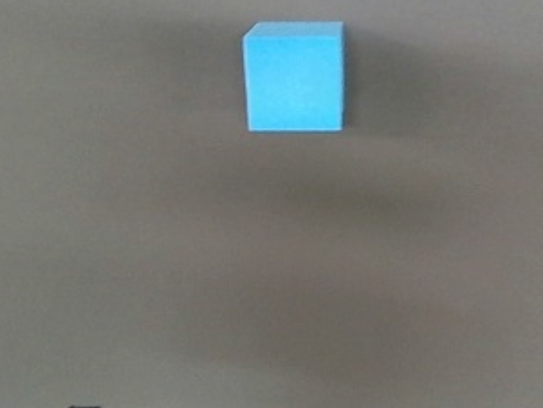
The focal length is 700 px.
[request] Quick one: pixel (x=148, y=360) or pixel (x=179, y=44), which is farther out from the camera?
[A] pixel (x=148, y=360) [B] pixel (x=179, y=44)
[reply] [A] pixel (x=148, y=360)
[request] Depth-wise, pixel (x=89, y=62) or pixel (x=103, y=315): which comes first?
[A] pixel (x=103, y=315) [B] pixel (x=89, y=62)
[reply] [B] pixel (x=89, y=62)
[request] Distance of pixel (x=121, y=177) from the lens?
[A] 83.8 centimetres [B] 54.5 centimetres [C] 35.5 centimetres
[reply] [B] 54.5 centimetres
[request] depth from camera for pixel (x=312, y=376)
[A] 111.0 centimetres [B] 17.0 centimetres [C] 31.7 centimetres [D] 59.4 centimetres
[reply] [D] 59.4 centimetres
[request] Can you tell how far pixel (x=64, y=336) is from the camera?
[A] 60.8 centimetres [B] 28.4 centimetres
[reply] [A] 60.8 centimetres
